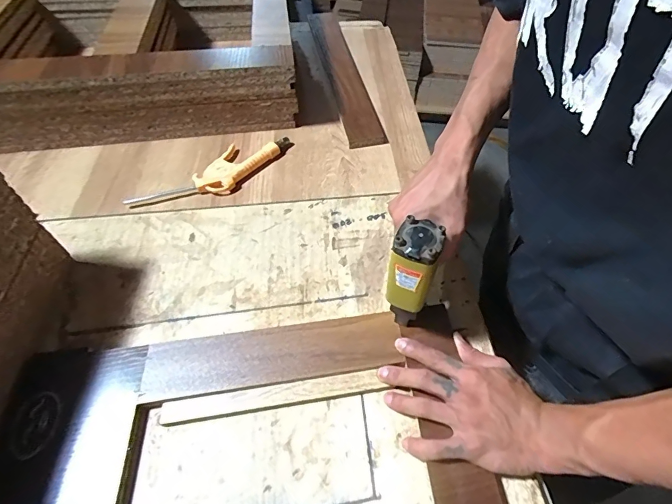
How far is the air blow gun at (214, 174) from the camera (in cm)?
61.7
